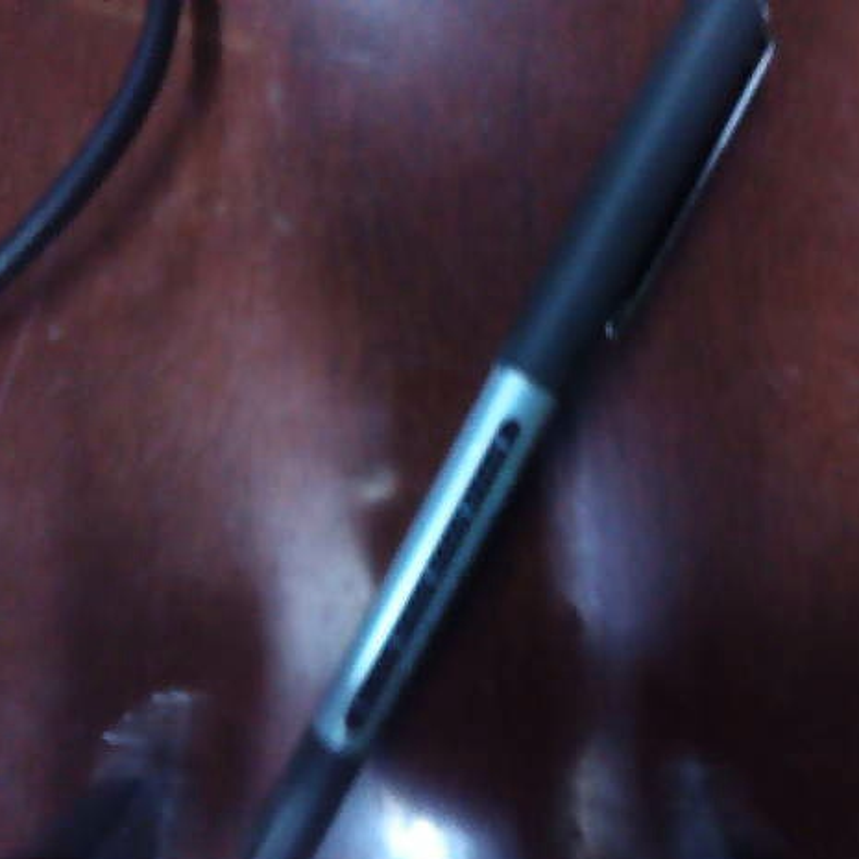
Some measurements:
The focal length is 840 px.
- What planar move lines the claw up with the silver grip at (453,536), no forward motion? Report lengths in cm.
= 0.3 to the right, 1.7 up
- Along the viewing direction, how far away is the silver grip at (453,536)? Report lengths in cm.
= 10.7
